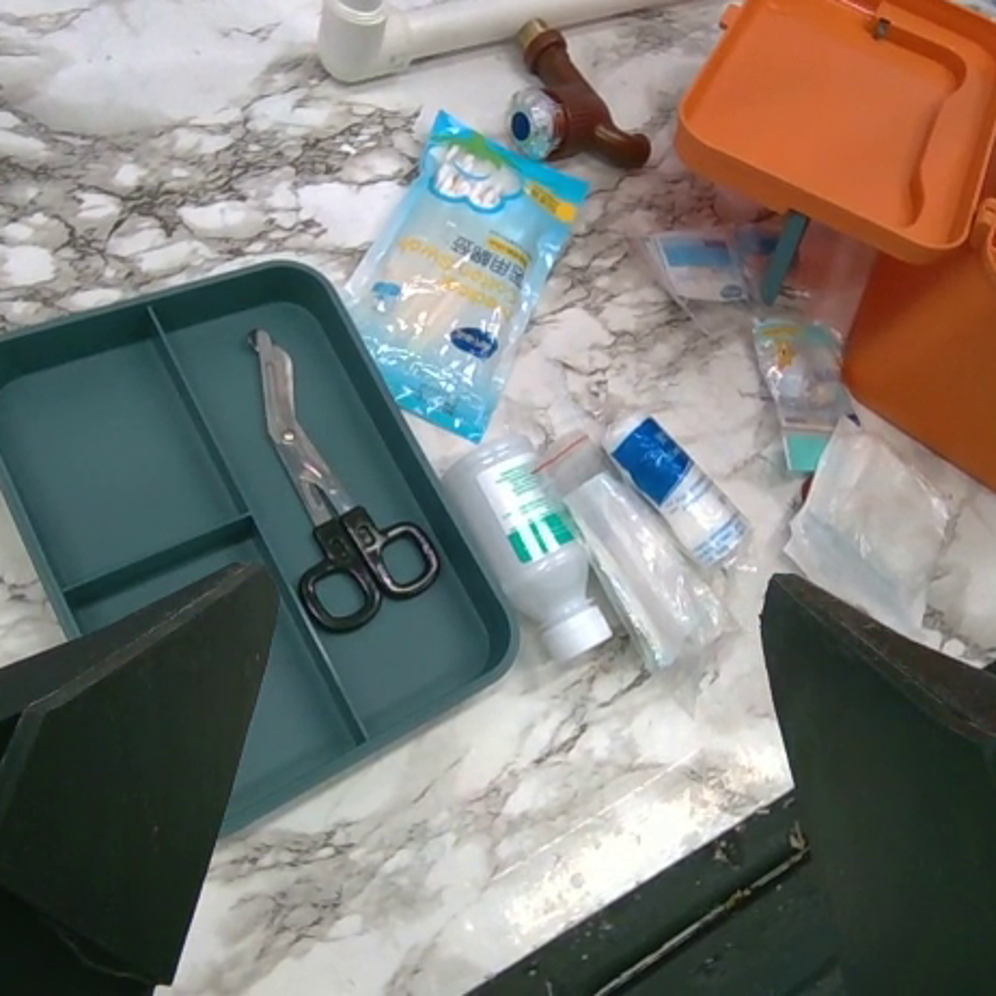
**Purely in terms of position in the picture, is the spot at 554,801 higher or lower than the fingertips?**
lower

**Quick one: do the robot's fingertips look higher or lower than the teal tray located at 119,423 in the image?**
lower

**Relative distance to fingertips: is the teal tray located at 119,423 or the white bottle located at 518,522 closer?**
white bottle

